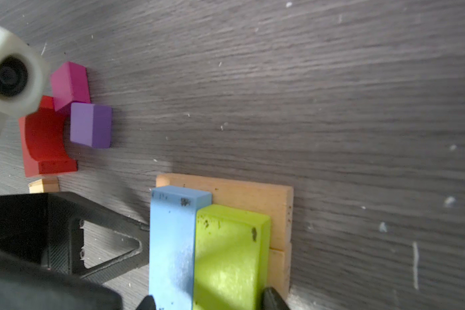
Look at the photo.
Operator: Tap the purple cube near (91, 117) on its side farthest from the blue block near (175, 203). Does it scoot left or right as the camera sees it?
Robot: right
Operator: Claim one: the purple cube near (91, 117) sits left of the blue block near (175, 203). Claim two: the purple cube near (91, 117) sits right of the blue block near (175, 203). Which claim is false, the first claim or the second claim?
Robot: the second claim
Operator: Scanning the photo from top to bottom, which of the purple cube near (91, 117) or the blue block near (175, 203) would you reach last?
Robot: the blue block
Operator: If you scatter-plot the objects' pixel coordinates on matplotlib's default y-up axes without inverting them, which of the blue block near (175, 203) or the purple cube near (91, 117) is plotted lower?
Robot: the purple cube
